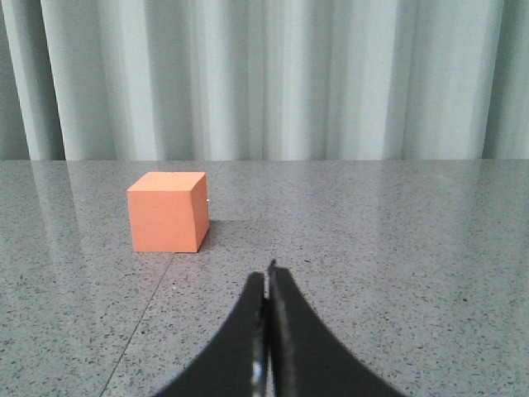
**Question:** How much farther forward along the approach axis is the orange cube than the fingertips?
a: 519 millimetres
b: 244 millimetres
c: 356 millimetres
d: 167 millimetres
**Answer:** b

**Question:** What's the lateral misalignment of the orange cube relative to the jaws?
a: left by 90 millimetres
b: right by 90 millimetres
**Answer:** a

